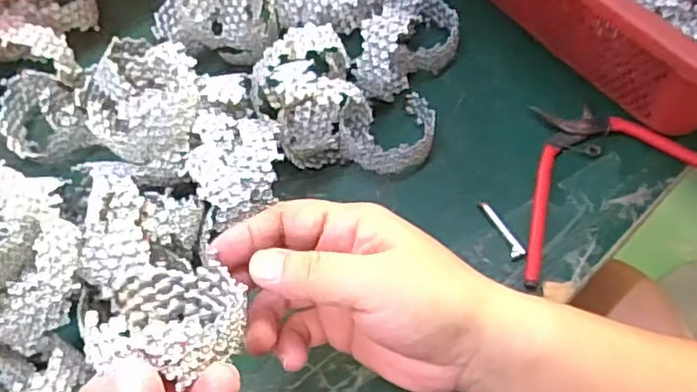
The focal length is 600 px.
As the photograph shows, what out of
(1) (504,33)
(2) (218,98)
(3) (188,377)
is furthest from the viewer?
(1) (504,33)

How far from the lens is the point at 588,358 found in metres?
0.24

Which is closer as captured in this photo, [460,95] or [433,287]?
[433,287]

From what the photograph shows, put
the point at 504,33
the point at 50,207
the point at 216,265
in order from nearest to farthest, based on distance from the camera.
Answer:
1. the point at 216,265
2. the point at 50,207
3. the point at 504,33

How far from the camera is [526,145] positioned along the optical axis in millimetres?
402

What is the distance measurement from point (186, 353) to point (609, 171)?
0.980 ft

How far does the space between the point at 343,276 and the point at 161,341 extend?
0.235 ft

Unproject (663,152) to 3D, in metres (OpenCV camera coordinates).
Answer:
(0.208, -0.029, 0.396)

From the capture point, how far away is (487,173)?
394mm

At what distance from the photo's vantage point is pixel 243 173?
343 millimetres

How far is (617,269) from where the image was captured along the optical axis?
1.604ft

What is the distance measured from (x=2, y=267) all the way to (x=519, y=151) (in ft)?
1.02

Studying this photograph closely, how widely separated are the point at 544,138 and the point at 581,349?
0.19 m

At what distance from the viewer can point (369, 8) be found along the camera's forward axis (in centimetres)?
41.9

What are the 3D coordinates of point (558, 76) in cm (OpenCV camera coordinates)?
(15.1, -8.6, 43.0)

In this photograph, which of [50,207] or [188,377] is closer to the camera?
[188,377]

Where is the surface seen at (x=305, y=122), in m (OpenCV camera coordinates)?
(-0.030, -0.051, 0.412)

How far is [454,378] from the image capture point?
254mm

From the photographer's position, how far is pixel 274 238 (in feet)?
0.88

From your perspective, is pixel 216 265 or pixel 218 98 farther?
pixel 218 98

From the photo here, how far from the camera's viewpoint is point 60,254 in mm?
295

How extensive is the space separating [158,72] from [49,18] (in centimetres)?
14.2

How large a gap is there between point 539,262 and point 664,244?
0.92m
